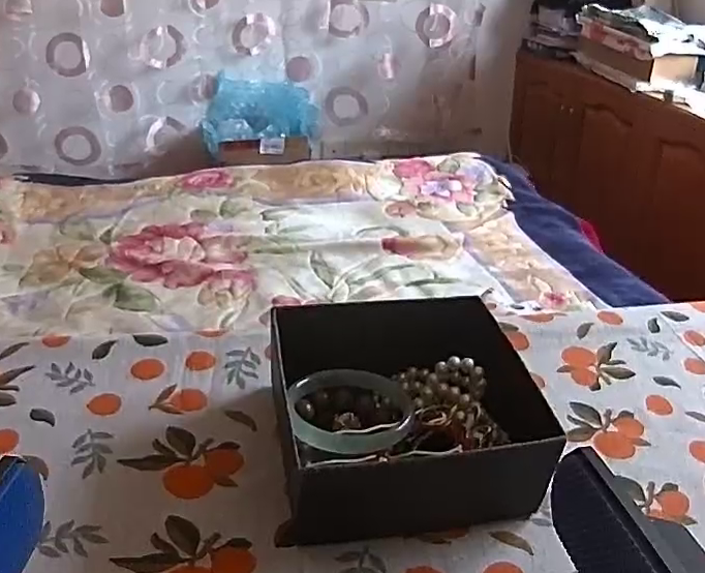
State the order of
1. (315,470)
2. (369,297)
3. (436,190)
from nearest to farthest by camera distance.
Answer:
(315,470)
(369,297)
(436,190)

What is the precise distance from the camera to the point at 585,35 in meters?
1.882

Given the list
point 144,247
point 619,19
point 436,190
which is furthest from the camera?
point 619,19

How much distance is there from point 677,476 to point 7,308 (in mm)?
979

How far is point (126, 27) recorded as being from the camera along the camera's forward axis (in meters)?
1.857

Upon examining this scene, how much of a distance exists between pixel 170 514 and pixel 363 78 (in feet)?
6.713

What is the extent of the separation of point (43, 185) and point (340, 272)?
0.777 metres

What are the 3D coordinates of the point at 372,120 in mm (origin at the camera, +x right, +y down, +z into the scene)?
(77, -592, 2227)

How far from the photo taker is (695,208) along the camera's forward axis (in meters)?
1.535

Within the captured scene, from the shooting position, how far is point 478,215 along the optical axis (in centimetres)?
139.9

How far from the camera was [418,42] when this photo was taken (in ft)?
6.995

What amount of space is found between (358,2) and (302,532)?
2.063 metres

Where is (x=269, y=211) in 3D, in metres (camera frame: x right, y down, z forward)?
(-0.178, -0.161, 1.356)

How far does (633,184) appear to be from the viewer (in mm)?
1776

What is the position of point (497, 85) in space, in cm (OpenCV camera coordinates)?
(56.1, -75.8, 229.7)

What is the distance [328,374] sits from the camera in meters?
0.364

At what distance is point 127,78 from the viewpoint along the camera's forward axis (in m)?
1.937

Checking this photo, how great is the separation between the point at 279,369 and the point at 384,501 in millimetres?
86

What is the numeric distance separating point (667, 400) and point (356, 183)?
3.754 ft

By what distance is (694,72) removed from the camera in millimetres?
1706

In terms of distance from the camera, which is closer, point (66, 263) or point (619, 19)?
point (66, 263)

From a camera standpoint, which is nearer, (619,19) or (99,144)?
(619,19)

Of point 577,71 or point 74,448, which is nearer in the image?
point 74,448
